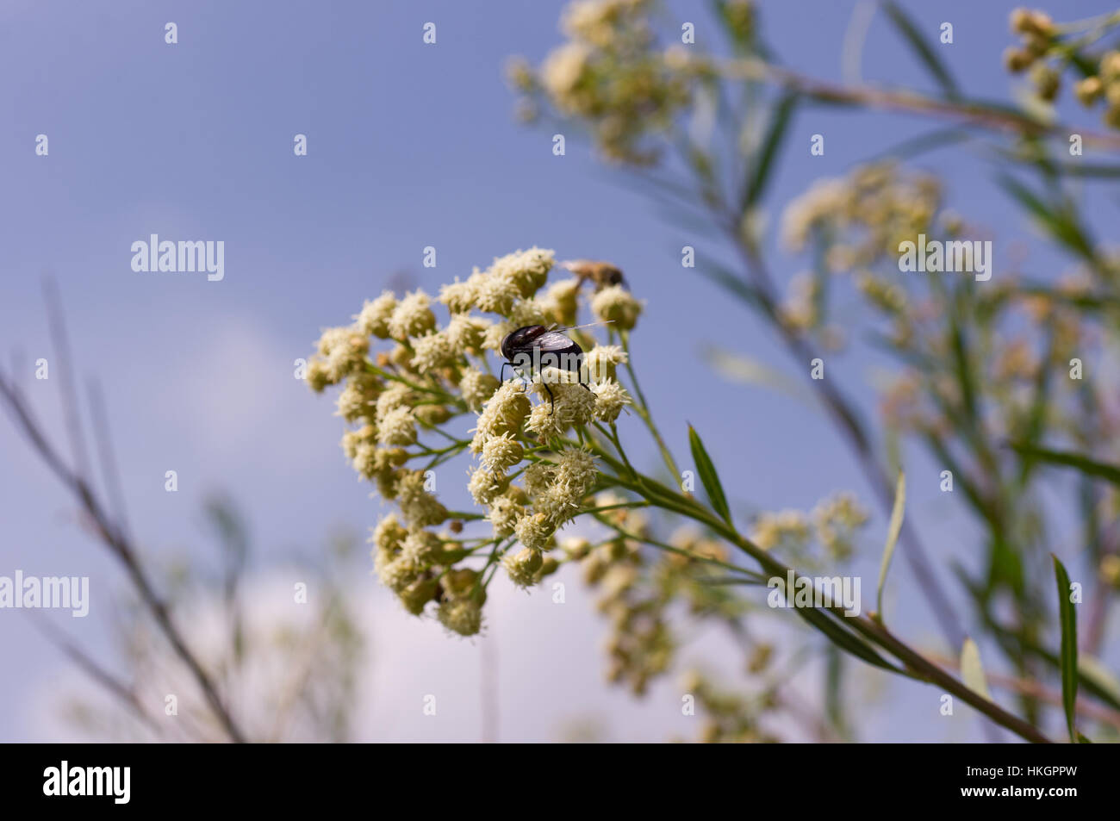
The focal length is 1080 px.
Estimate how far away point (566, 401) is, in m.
0.11
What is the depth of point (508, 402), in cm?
11.1
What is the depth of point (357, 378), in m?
0.12
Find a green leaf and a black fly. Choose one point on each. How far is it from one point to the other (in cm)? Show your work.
Green leaf: at (1067, 645), depth ≈ 11.4 cm
Black fly: at (544, 354), depth ≈ 11.4 cm
Gap across the image ≈ 6.3 cm
Depth gap = 11.4 − 11.4 = 0.0 cm
Straight-line distance = √(gap across the image² + depth gap²) = √(6.3² + 0.0²) = 6.3 cm
